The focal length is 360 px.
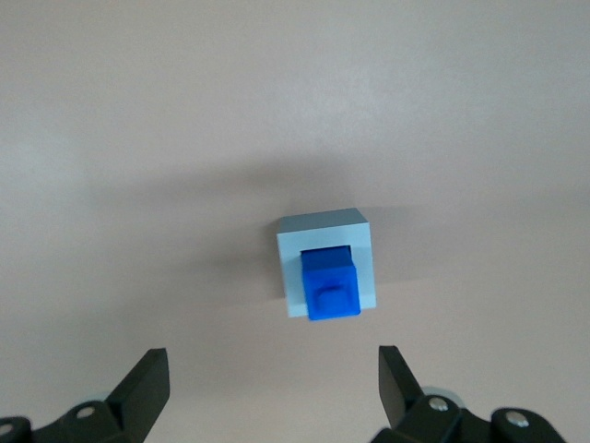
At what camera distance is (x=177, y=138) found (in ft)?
1.329

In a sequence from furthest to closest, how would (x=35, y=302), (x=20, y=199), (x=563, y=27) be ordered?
(x=35, y=302)
(x=20, y=199)
(x=563, y=27)

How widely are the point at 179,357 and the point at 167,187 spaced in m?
0.222

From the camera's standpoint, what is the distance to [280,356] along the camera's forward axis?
0.462 m

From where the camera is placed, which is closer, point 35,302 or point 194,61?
point 194,61

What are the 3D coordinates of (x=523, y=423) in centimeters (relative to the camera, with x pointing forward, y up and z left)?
(8.5, -4.8, -5.4)

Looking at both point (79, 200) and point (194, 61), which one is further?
point (79, 200)

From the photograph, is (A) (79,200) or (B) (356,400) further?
(B) (356,400)

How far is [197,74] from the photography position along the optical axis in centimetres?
39.1

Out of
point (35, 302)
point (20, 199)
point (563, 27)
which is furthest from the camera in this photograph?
point (35, 302)

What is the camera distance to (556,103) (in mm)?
398

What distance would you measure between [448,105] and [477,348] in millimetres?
309

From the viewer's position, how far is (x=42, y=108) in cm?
39.7

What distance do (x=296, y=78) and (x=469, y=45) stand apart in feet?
0.633

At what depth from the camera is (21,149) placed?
16.01 inches

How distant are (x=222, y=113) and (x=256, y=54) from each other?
7.4 centimetres

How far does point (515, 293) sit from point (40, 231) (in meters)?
0.593

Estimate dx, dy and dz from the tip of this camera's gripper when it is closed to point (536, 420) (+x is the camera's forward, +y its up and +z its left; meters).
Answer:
(-0.070, 0.006, -0.067)

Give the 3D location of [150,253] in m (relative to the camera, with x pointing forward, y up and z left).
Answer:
(0.433, -0.038, 0.181)

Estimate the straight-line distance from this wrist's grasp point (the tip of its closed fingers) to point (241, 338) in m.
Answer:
0.323

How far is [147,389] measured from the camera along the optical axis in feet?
0.393

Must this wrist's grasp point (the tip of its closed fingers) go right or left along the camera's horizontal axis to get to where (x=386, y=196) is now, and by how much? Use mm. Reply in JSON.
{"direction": "right", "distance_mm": 113}

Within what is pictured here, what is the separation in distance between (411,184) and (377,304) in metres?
0.155

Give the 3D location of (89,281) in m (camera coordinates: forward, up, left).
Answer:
(0.441, -0.075, 0.262)

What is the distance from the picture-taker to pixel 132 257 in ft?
1.424

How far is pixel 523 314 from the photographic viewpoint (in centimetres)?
45.0

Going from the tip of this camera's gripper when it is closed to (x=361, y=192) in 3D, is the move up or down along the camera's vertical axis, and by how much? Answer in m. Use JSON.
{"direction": "up", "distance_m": 0.088}
